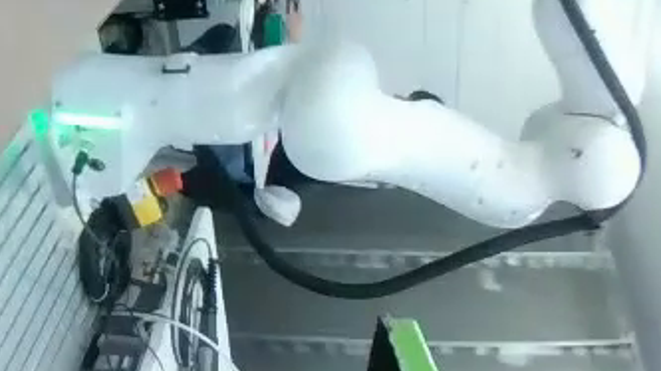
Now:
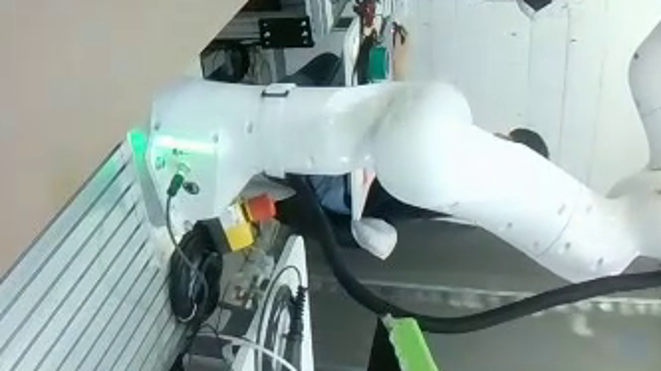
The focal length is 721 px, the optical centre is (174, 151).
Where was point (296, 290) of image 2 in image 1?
[207, 263]
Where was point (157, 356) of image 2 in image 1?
[73, 338]
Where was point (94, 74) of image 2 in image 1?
out of view
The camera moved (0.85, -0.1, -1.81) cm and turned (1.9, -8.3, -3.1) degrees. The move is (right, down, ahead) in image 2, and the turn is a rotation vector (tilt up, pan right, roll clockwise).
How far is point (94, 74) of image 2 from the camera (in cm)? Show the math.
Same point in image 1: out of view, so can't triangulate
Estimated depth ~ 52.3 cm
